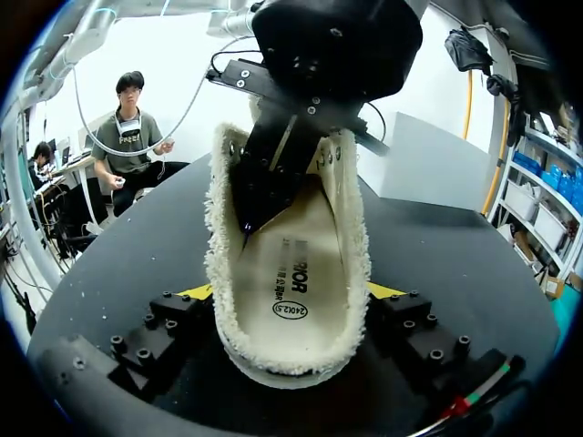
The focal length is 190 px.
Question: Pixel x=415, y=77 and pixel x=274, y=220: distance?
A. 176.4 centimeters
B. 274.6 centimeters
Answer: A

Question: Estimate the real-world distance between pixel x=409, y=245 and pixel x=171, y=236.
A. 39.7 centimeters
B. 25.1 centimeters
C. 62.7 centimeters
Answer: B

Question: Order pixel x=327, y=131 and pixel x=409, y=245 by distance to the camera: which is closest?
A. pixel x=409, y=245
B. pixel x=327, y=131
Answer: B

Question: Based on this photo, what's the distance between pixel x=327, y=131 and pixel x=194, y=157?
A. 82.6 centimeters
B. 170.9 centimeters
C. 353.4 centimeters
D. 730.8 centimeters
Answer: B

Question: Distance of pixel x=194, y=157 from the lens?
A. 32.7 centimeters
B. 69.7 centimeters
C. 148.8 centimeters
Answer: C

